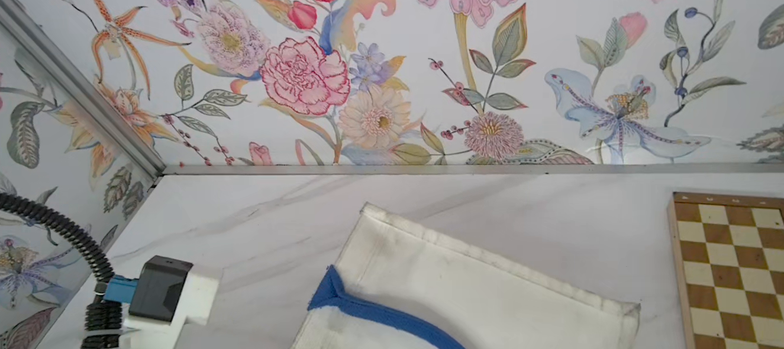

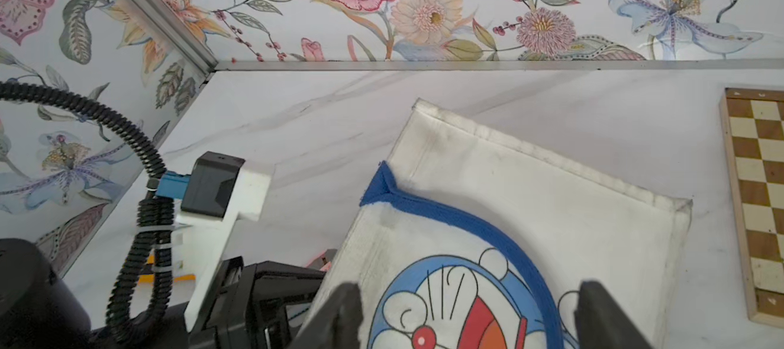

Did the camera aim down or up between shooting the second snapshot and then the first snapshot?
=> up
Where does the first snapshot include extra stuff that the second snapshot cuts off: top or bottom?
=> top
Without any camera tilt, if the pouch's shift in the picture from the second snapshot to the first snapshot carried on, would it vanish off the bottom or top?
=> bottom
